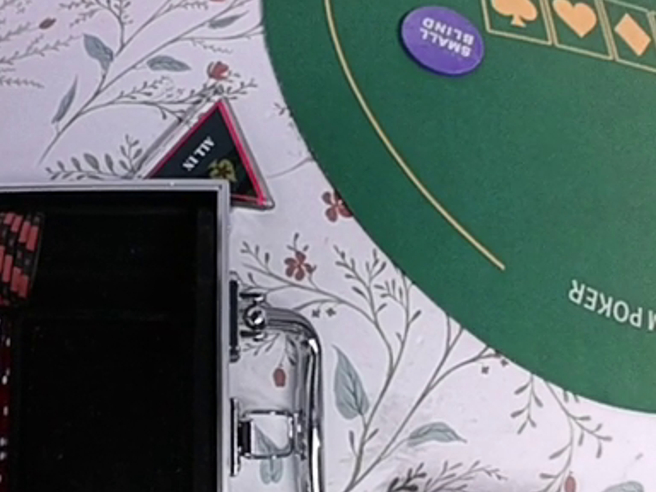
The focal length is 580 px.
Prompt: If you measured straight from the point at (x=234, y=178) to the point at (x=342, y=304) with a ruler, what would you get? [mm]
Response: 75 mm

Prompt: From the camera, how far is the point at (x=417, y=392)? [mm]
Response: 250 mm

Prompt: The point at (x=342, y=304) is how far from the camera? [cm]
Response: 25.7 cm

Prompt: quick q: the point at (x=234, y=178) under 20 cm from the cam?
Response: No

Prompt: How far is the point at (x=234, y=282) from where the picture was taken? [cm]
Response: 22.9 cm

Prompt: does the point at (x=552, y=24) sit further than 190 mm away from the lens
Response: Yes

